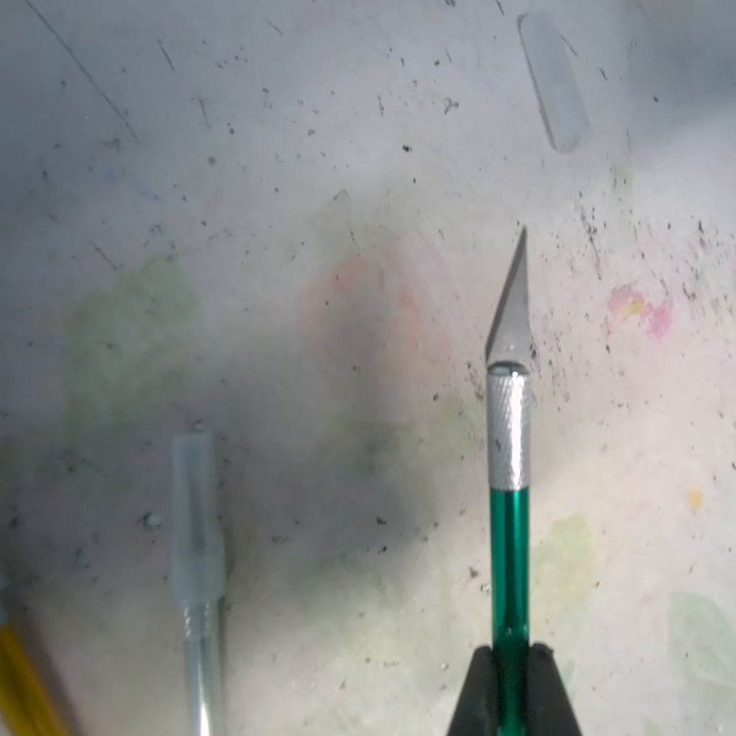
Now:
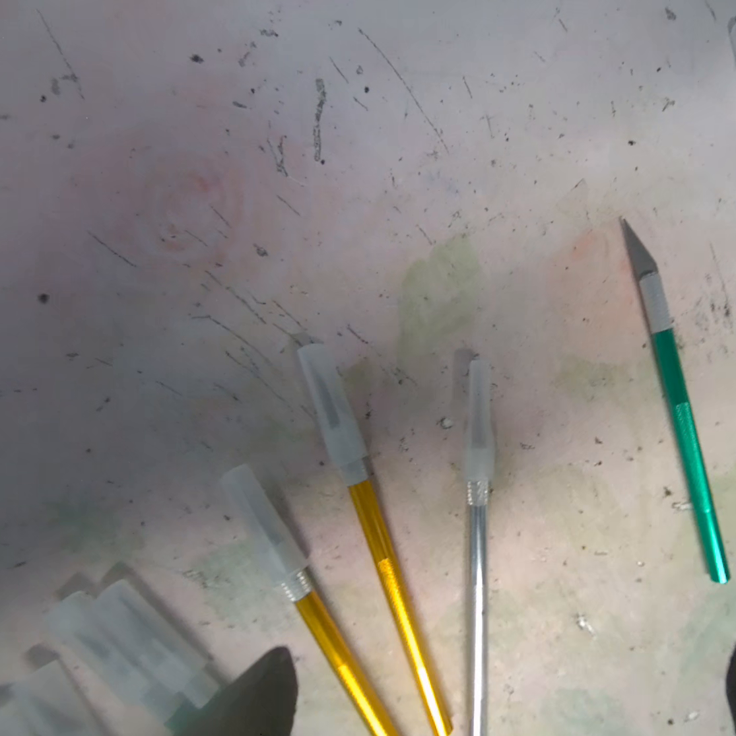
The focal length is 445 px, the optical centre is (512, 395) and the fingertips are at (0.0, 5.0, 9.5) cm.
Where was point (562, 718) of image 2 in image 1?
out of view
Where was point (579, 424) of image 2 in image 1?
[354, 502]
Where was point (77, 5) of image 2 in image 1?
out of view
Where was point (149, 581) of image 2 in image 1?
out of view
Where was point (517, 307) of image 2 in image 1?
[258, 356]
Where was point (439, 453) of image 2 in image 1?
[144, 565]
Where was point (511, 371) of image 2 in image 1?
[253, 441]
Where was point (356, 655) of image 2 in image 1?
out of view
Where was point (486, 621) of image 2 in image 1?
out of view
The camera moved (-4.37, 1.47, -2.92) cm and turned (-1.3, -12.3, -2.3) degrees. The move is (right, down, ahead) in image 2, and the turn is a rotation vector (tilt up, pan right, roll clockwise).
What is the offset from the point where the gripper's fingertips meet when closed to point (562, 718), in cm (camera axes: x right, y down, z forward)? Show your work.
Match in image 1: out of view, so can't triangulate
Depth ≈ 16.8 cm
Right of the camera ≈ 1.9 cm
Down from the camera ≈ 11.4 cm
Offset = (right, down, depth) - fingertips = (1.9, 11.4, 16.8) - (0.0, 5.0, 9.5) = (1.9, 6.4, 7.3) cm
Would closing now pinch that exact spot? no
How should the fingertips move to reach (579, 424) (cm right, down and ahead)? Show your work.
Match in image 1: (354, 502)
Lens distortion: small
With the camera's turn undone = (354, 502) rotated by (1.3, 12.3, 2.3) degrees = (452, 482)
Disparity in x = 452 - 579 = -127 px
Pixels from centre = 452 - 512 = -60 px
Depth = (focal length * move right - pixels from centre * move ahead) / disparity = (445 * (-4.37) - (-60) * (-2.92)) / (-127) = (-1944.65 - 175.2) / (-127) = -2119.85 / (-127) = 16.7 cm
Right of the camera = (x - centre x) * depth / focal length = (579 - 512) * 16.7 / 445 = 2.5 cm
Down from the camera = (y - centre y) * depth / focal length = (424 - 395) * 16.7 / 445 = 1.1 cm
Offset = (right, down, depth) - fingertips = (2.5, 1.1, 16.7) - (0.0, 5.0, 9.5) = (2.5, -3.9, 7.2) cm
Would closing now pinch that exact spot? no
